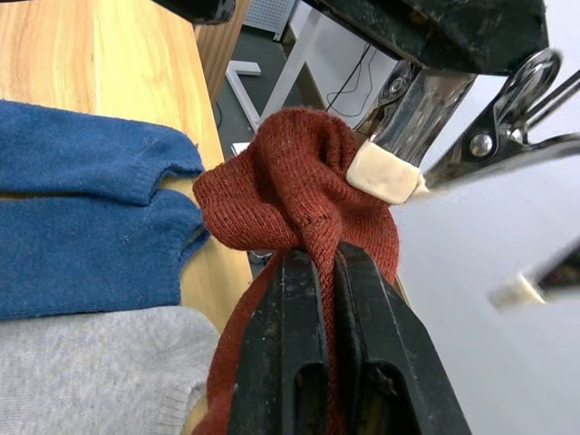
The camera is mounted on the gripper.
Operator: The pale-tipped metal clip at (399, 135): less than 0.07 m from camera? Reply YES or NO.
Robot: NO
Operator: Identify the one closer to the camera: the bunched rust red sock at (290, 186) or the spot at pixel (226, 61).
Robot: bunched rust red sock at (290, 186)
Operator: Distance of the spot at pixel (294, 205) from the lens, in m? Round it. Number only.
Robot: 0.09
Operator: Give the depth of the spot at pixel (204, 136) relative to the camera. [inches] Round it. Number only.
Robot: 13
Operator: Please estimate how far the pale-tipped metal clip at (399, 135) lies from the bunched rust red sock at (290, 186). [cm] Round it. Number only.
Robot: 3
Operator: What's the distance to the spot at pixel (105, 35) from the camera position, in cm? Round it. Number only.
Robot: 34
